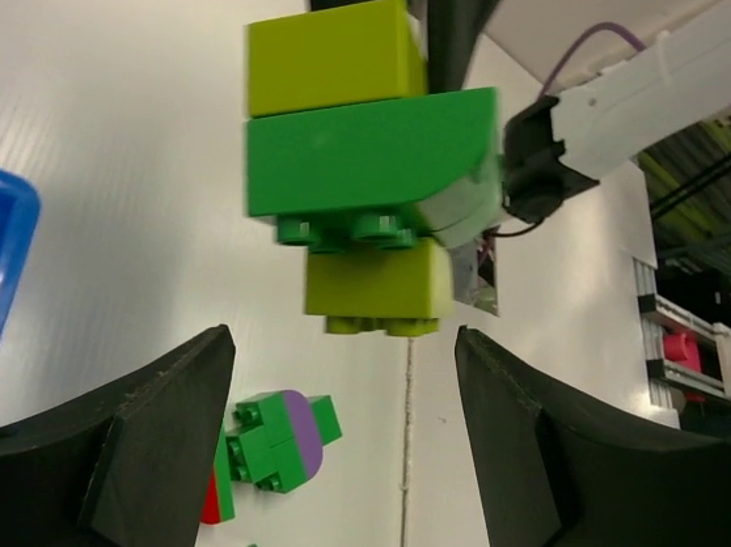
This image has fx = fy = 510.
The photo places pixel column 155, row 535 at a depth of 3.8 inches.
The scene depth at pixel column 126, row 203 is 13.3 inches.
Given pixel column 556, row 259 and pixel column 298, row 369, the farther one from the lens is pixel column 556, row 259.
